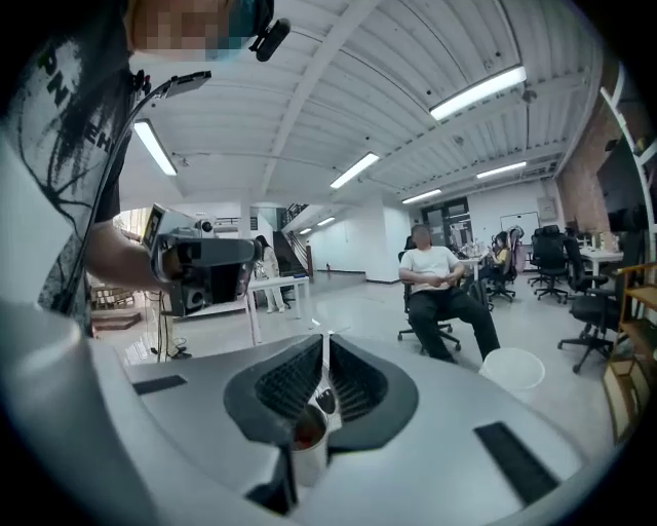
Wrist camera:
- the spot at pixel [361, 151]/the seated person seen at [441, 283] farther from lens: spot at pixel [361, 151]
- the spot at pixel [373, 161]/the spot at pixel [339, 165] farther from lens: spot at pixel [339, 165]
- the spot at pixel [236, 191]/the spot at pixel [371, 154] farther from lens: spot at pixel [236, 191]
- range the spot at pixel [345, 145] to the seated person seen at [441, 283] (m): 2.57
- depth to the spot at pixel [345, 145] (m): 2.31
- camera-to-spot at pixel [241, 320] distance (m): 2.51
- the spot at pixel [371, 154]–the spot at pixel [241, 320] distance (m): 3.53
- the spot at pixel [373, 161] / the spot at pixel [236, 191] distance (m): 3.14
